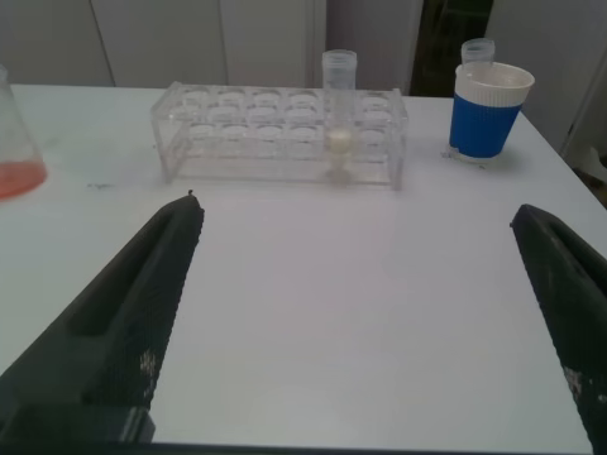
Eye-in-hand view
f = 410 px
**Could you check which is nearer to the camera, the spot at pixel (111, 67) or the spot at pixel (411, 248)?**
The spot at pixel (411, 248) is in front.

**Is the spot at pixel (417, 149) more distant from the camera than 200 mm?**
yep

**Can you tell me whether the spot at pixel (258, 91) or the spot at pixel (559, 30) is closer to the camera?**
That would be the spot at pixel (258, 91).

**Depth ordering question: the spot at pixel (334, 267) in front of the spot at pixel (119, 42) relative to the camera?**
yep

